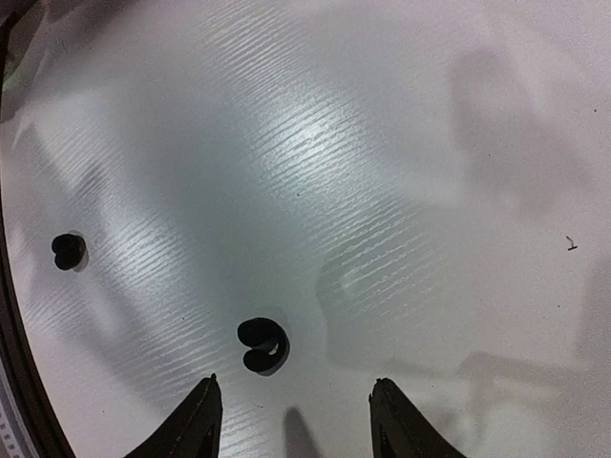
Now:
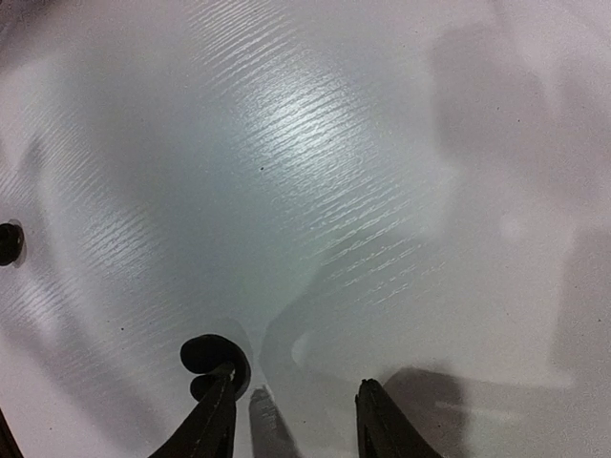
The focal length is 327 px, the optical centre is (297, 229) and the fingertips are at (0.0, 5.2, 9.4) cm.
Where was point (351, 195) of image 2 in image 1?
[363, 214]
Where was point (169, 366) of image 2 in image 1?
[222, 346]
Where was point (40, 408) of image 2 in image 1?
[94, 393]
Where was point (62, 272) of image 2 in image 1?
[122, 274]
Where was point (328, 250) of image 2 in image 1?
[347, 253]
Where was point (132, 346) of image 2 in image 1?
[190, 332]
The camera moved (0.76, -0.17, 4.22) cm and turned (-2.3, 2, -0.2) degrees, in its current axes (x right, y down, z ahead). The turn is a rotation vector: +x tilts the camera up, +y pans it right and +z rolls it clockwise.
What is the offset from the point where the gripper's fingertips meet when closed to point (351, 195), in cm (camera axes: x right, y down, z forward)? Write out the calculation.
In image 1: (363, 214)
Lens distortion: small
Corrected for the turn = (363, 214) rotated by (2.3, -2, 0.2) degrees = (351, 201)
Parallax in y = 201 - 195 = 6 px, too small to triangulate
Estimated depth ~ 11.4 cm
Right of the camera = (x - centre x) * depth / focal length = (351 - 297) * 11.4 / 327 = 1.9 cm
Down from the camera = (y - centre y) * depth / focal length = (195 - 229) * 11.4 / 327 = -1.2 cm
Offset = (right, down, depth) - fingertips = (1.9, -1.2, 11.4) - (0.0, 5.2, 9.4) = (1.9, -6.4, 2.0) cm
If I closed now, would that point be between the fingertips? no
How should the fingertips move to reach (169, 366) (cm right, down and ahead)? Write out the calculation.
In image 1: (222, 346)
Lens distortion: too large to triangulate
Estimated depth ~ 11.9 cm
Right of the camera ~ -5.2 cm
Down from the camera ~ 5.6 cm
Offset = (right, down, depth) - fingertips = (-5.2, 5.6, 11.9) - (0.0, 5.2, 9.4) = (-5.2, 0.4, 2.5) cm
If I closed now, would that point be between the fingertips? no
